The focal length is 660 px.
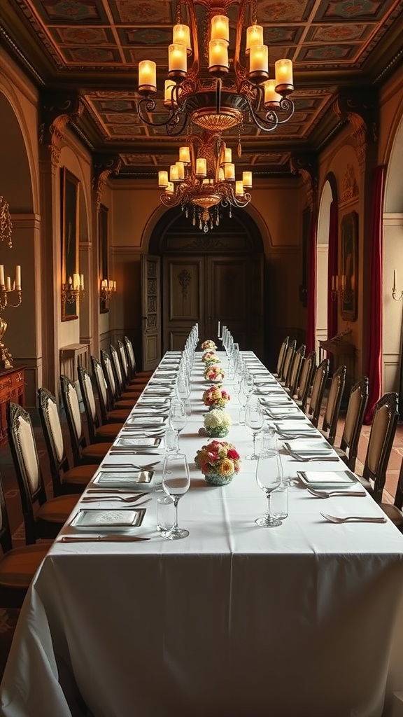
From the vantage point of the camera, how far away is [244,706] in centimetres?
206

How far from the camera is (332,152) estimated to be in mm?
9867

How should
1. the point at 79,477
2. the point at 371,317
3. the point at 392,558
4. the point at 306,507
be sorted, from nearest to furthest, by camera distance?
the point at 392,558 → the point at 306,507 → the point at 79,477 → the point at 371,317

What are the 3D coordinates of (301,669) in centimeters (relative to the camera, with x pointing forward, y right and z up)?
(205, 31, -96)

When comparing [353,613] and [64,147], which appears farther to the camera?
[64,147]

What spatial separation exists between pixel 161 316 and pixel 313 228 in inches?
155

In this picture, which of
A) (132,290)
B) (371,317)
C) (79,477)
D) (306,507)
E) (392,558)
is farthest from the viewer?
(132,290)

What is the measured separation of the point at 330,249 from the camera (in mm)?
9953

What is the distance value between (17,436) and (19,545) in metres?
1.31

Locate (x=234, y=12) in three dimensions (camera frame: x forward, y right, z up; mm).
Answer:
(5922, 291, 3090)

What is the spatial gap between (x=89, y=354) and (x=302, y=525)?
874 cm

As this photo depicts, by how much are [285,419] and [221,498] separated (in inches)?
66.9

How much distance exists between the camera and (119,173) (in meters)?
12.5

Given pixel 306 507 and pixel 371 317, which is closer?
pixel 306 507

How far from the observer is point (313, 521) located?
232 cm

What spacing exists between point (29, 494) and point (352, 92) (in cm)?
624

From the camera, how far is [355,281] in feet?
28.2

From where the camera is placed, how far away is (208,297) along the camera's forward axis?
1366cm

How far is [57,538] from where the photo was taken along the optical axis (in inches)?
86.7

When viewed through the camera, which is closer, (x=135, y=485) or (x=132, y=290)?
(x=135, y=485)

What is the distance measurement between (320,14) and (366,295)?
331 cm

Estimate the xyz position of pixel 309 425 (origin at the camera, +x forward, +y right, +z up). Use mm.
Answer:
(4039, 659, -407)

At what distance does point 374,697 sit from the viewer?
2.04m
